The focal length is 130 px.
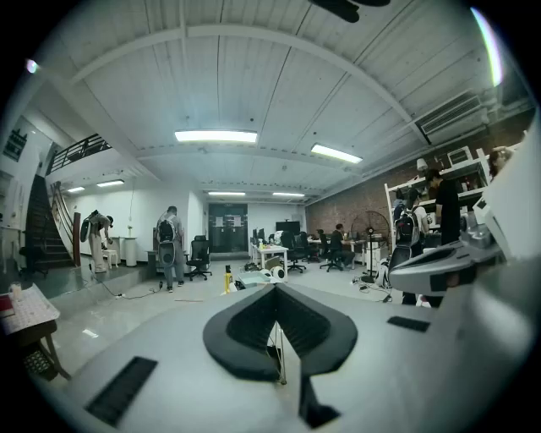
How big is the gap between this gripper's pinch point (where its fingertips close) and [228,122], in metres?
2.32

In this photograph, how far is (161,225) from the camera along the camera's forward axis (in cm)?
192.7

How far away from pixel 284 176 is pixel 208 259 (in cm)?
320.1

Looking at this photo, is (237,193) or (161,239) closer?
(161,239)

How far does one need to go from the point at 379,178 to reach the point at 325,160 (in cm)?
155.6

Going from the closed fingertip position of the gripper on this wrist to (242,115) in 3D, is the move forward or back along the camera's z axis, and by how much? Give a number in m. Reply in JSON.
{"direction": "forward", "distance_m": 1.476}

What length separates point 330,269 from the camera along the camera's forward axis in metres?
3.21

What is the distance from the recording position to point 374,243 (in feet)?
8.68

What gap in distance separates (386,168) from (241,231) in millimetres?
5214

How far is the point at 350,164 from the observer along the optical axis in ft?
9.51

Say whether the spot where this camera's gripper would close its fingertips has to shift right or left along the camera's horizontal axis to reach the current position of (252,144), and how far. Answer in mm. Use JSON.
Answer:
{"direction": "left", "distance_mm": 390}

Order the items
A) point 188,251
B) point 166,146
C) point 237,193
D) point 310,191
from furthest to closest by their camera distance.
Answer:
point 310,191, point 237,193, point 188,251, point 166,146

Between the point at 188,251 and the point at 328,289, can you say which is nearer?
the point at 328,289

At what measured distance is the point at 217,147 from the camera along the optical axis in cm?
219.6

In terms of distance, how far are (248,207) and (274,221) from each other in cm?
125.4

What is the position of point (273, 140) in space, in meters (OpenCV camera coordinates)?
(0.031, -1.487, 2.225)

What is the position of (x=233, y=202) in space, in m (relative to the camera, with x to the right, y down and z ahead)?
(-1.595, -0.662, 5.199)

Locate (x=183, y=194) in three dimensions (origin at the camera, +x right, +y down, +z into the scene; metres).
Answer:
(-2.371, -0.632, 3.023)

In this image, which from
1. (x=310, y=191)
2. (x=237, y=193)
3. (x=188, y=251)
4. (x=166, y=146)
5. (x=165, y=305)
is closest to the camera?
(x=165, y=305)

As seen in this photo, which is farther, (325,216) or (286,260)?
(325,216)

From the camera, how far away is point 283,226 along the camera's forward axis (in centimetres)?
531.5

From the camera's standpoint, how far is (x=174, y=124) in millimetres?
1477

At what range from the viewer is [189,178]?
312.3 centimetres

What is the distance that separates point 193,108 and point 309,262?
15.735 ft

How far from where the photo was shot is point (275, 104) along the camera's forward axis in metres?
1.43

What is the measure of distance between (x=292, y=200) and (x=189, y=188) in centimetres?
387.9

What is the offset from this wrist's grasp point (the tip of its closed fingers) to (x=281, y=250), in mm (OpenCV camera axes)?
(198, 611, 2447)
